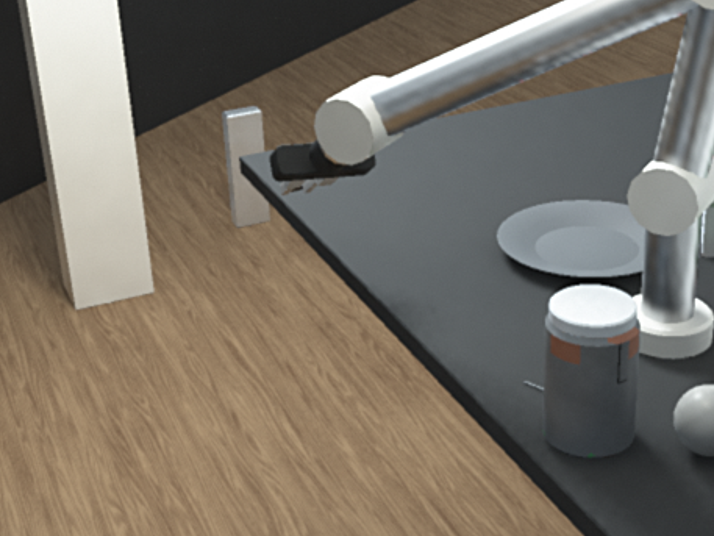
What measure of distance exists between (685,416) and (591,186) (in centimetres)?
66.1

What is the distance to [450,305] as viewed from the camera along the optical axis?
4.899 feet

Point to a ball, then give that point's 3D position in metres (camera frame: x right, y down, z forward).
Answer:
(710, 421), at (0.324, 0.140, 1.166)

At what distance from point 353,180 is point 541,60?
0.62 metres

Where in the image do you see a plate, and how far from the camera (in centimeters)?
(575, 238), 163.2 centimeters

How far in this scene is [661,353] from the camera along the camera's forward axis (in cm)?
135.8

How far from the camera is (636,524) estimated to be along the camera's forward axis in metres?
1.12

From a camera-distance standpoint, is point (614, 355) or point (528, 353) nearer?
point (614, 355)

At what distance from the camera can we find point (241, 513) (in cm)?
256.2

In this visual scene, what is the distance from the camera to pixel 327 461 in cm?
270.9

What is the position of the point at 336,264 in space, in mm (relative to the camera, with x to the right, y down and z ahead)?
(-26, -4, 1633)

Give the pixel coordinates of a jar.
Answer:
[591, 371]

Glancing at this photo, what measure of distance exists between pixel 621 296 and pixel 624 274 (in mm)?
322

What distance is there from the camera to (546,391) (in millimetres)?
1209

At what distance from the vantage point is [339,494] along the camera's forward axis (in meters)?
2.60

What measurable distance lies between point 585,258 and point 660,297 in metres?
0.23

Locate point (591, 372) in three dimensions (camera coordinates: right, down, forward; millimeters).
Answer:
(214, 96, 1158)

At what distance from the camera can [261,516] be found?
8.367ft

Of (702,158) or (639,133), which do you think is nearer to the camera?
(702,158)
